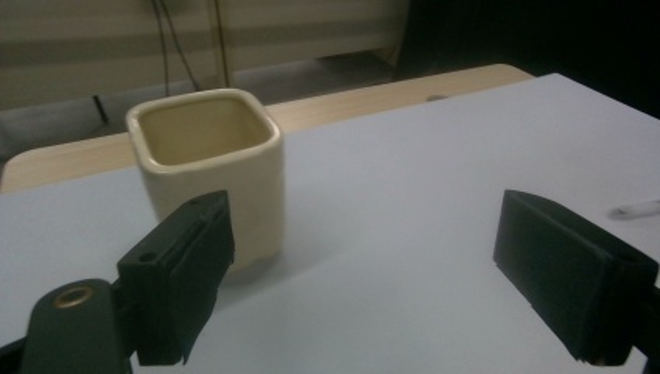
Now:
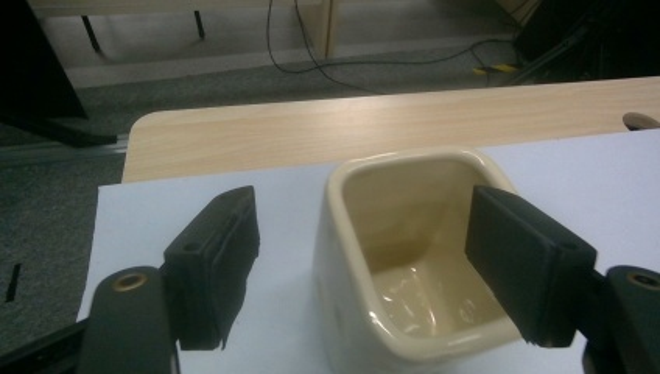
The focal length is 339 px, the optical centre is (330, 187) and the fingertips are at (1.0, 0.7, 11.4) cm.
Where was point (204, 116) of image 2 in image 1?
[78, 146]
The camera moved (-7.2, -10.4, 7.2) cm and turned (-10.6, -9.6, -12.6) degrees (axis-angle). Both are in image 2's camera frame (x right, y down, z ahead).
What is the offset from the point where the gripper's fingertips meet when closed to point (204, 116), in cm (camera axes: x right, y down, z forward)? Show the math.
In image 1: (78, 146)
Lens distortion: small
Corrected for the turn = (78, 146) rotated by (10.6, 9.6, 12.6) degrees = (167, 42)
Disparity in y = 42 - 116 = -74 px
Pixels from centre = 42 - 187 = -145 px
Depth = (focal length * move down - pixels from centre * move ahead) / disparity = (339 * (-10.4) - (-145) * 7.2) / (-74) = (-3525.6 - (-1044)) / (-74) = -2481.6 / (-74) = 33.5 cm
Right of the camera = (x - centre x) * depth / focal length = (204 - 330) * 33.5 / 339 = -12.5 cm
Down from the camera = (y - centre y) * depth / focal length = (116 - 187) * 33.5 / 339 = -7.0 cm
Offset = (right, down, depth) - fingertips = (-12.5, -7.0, 33.5) - (1.0, 0.7, 11.4) = (-13.5, -7.7, 22.1) cm
Between the fingers? no
